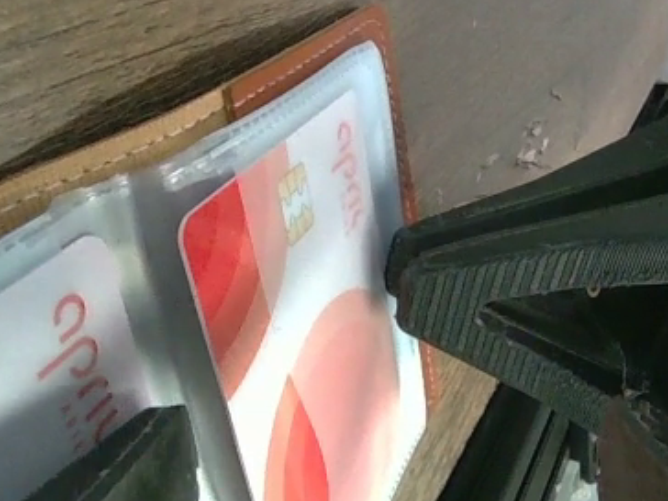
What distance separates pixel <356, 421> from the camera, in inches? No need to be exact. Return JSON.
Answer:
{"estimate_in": 6}
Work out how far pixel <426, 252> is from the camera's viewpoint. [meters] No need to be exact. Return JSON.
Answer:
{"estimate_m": 0.14}
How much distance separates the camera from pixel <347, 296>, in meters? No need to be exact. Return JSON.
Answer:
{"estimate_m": 0.14}
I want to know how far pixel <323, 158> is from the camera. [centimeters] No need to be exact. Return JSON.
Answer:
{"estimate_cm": 12}
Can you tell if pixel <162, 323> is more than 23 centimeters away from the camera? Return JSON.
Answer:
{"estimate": false}
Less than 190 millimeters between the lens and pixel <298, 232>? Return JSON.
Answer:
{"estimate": true}
